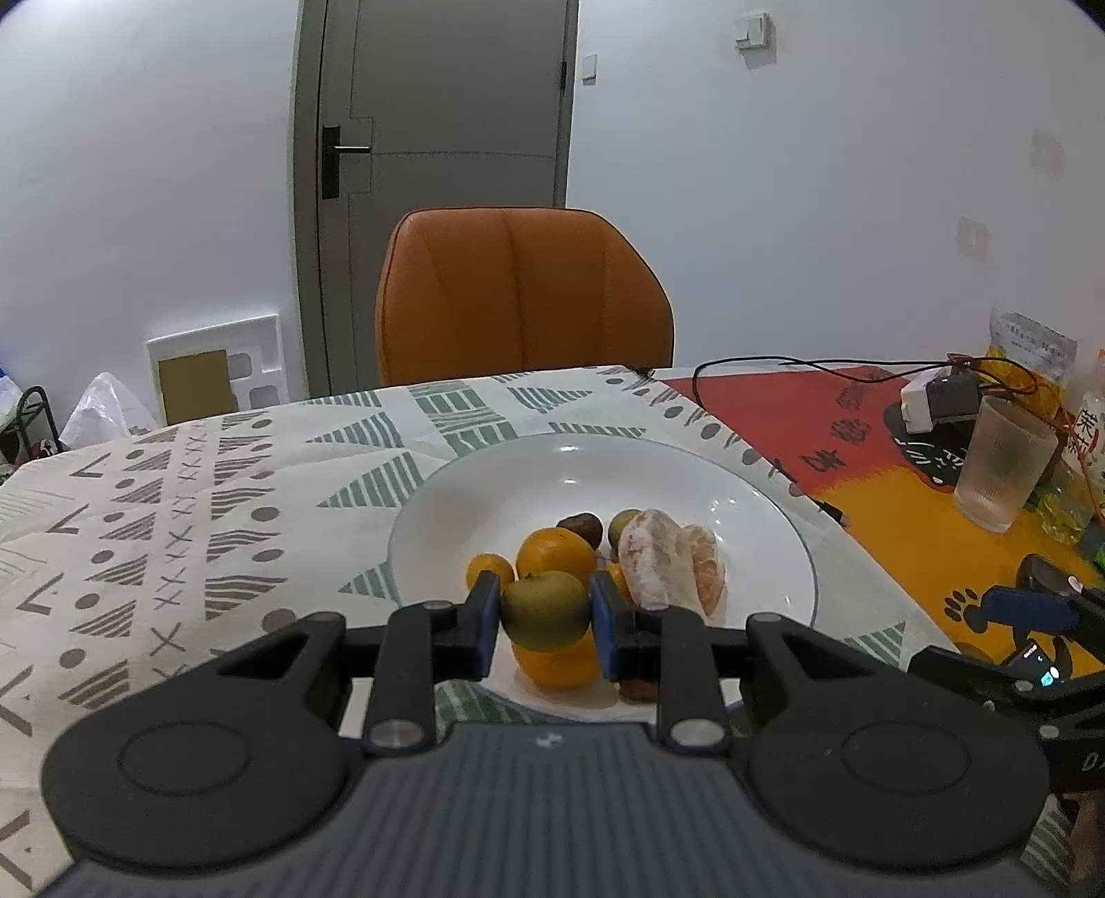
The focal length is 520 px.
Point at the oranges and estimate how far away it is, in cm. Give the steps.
Position in the image: (556, 553)
Edges: (519, 549), (596, 560)
Span in the image = sqrt((596 - 519)^2 + (560 - 549)^2) = 78 px
True span ≈ 3.6 cm
Depth = focal length * true span / span in the image = 520 * 3.6 / 78 = 24.0 cm
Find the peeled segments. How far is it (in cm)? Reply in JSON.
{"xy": [674, 564], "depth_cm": 22.4}
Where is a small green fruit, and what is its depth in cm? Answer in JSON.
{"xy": [546, 608], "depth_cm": 12.5}
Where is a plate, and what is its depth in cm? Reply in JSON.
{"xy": [760, 512], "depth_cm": 26.9}
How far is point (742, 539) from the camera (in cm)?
26.6
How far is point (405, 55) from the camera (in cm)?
113.7
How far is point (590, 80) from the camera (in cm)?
128.0
